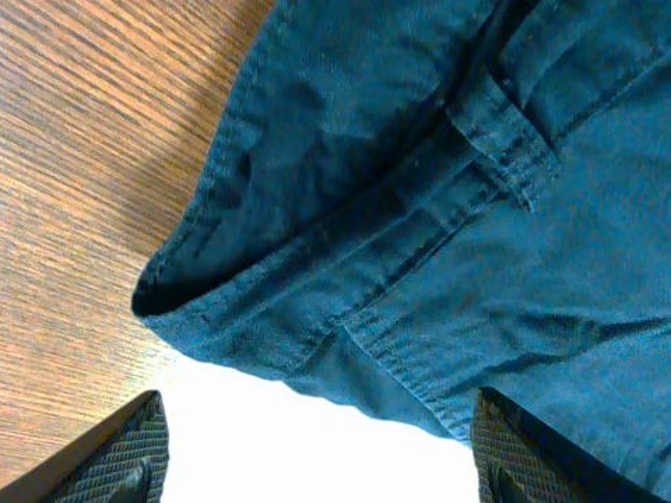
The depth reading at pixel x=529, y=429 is 7.4 cm.
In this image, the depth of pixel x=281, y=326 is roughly 12.9 cm.
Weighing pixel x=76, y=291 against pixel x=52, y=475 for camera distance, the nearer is pixel x=52, y=475.
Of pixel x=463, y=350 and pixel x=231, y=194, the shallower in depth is pixel x=231, y=194.
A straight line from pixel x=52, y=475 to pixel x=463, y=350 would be 12.7 cm long.
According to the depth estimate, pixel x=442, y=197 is 11.7 cm from the camera.
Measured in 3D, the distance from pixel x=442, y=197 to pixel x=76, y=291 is 9.9 cm.
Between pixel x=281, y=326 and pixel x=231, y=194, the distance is 4.2 cm.
